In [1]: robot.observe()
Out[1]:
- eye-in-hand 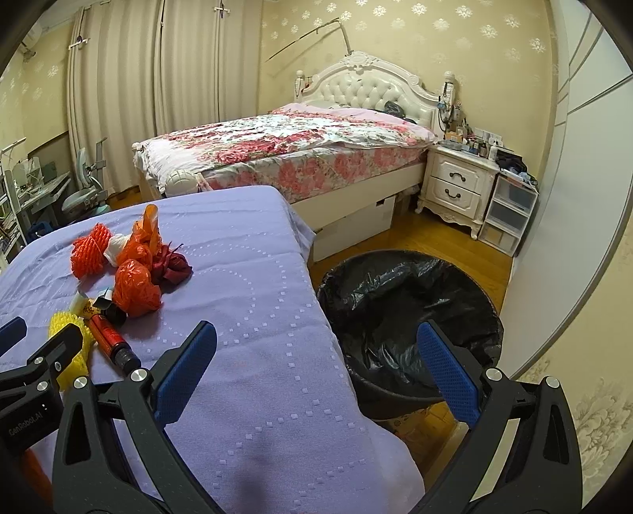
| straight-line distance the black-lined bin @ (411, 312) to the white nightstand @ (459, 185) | 145 cm |
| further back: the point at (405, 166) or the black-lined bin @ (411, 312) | the point at (405, 166) |
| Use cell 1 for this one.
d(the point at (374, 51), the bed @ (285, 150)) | 197 cm |
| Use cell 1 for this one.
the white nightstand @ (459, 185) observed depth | 144 cm |
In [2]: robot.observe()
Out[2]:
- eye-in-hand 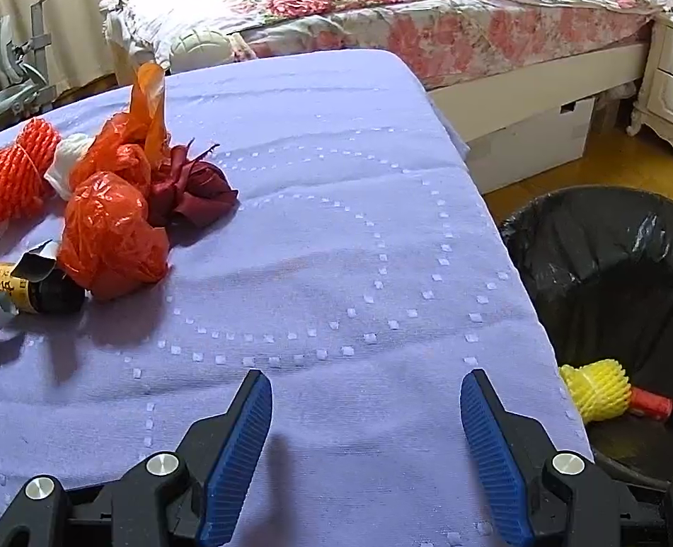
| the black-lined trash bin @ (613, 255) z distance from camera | 31 cm |
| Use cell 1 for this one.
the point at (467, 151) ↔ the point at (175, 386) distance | 198 cm |
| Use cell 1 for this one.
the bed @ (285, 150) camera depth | 79 cm |
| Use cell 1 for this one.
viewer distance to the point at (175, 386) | 7 cm |
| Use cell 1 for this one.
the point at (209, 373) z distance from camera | 15 cm |
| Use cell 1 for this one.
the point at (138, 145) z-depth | 142 cm |
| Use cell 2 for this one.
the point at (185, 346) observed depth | 16 cm |
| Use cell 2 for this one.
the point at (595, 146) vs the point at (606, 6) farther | the point at (595, 146) |
